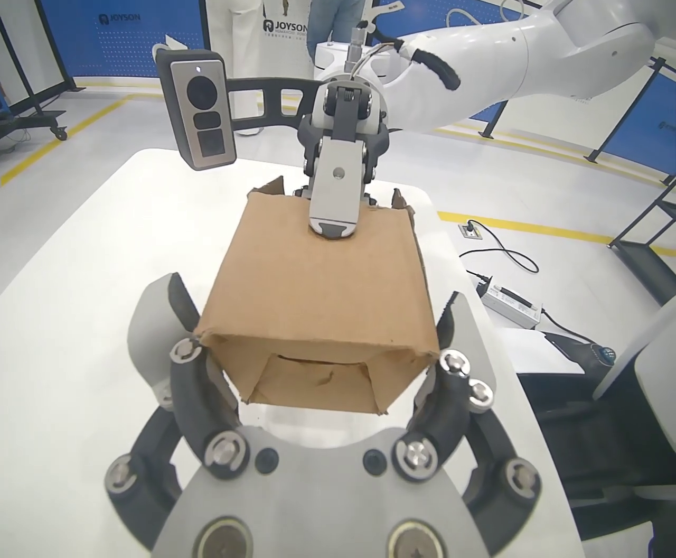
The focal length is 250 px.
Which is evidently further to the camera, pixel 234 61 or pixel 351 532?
pixel 234 61

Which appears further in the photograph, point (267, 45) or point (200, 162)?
point (267, 45)

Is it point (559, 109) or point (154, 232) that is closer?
point (154, 232)

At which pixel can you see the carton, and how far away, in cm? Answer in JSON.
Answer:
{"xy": [322, 286], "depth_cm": 9.4}

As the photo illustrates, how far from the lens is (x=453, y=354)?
84 millimetres

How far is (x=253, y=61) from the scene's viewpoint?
222.5 cm

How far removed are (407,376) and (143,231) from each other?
391 millimetres

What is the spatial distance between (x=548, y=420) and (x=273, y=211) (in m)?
0.769

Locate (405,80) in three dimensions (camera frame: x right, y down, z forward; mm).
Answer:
(74, -181, 217)

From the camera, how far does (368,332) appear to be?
0.274 ft

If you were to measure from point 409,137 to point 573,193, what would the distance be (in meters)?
1.567

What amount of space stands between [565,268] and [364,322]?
77.43 inches

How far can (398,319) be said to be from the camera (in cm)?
8.7

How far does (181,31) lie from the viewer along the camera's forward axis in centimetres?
206.9

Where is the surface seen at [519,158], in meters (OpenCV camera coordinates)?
(2.012, -1.285, 2.471)

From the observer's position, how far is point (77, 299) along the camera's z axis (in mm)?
263

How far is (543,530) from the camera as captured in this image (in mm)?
189

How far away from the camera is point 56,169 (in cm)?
142.3
